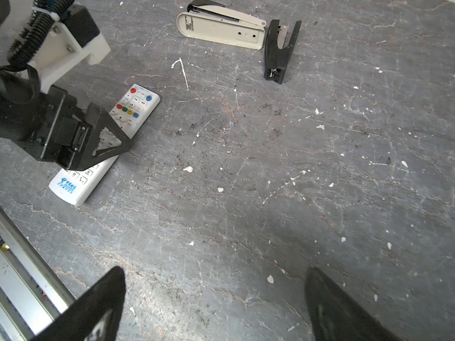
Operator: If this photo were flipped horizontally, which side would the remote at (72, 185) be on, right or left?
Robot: Right
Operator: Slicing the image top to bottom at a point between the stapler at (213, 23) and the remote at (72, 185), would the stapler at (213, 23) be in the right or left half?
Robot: Right
